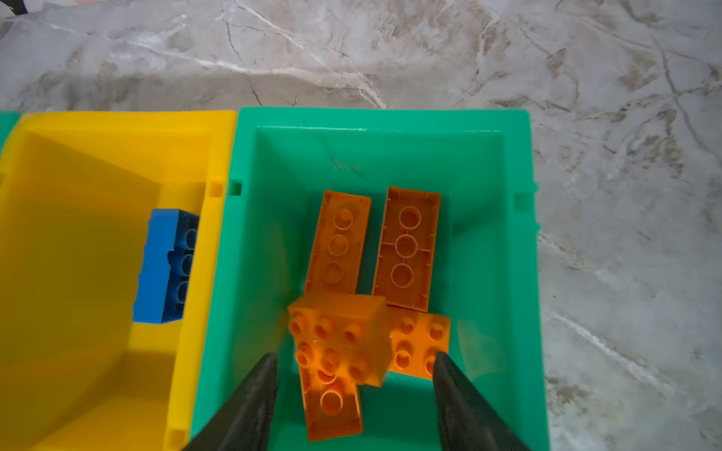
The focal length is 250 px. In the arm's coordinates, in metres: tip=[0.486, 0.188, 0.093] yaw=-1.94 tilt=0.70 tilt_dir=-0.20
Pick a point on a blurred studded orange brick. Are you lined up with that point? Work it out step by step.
Blurred studded orange brick: at (338, 335)
Where the gripper would land, going straight down: (361, 358)
Gap right in the image ≈ -0.010 m
Gap up in the image ≈ 0.008 m
Image right, in the arm's axes = (cos(yaw), sin(yaw)) = (cos(-1.94), sin(-1.94)) = (-0.361, -0.933)
Image up, in the arm's axes = (-sin(yaw), cos(yaw)) = (0.933, -0.361)
Move = gap right × image right + gap up × image up = -0.010 × (-0.361, -0.933) + 0.008 × (0.933, -0.361) = (0.011, 0.006) m
Goal = tip + move = (0.486, 0.188) + (0.011, 0.006) = (0.497, 0.194) m
Distance to move = √(0.011² + 0.006²) = 0.013 m
Lined up (within 0.02 m)? 0.013 < 0.02, so yes
